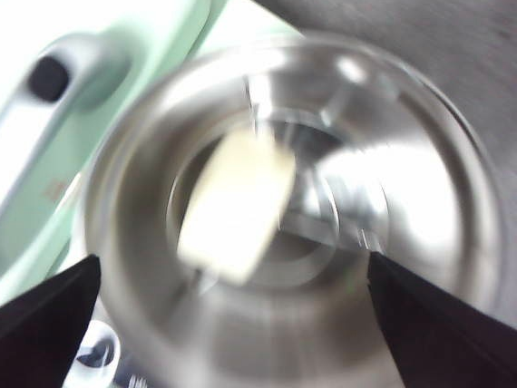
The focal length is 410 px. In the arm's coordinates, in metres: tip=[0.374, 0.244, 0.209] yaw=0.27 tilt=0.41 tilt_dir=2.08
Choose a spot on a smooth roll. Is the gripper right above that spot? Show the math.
Smooth roll: pixel (236, 202)
Where the gripper would land: (247, 242)
Offset right in the picture ≈ -0.005 m
Offset up in the picture ≈ 0.017 m
Picture right, in the arm's axes = (cos(yaw), sin(yaw)) = (cos(0.27), sin(0.27)) = (0.964, 0.267)
Picture up, in the arm's axes = (-sin(yaw), cos(yaw)) = (-0.267, 0.964)
Move = offset right × picture right + offset up × picture up = -0.005 × (0.964, 0.267) + 0.017 × (-0.267, 0.964) = (-0.009, 0.015) m
New position = tip + move = (0.374, 0.244) + (-0.009, 0.015) = (0.365, 0.259) m
Distance to move = √((-0.009)² + 0.015²) = 0.017 m
Lined up (within 0.02 m)? 0.017 < 0.02, so yes
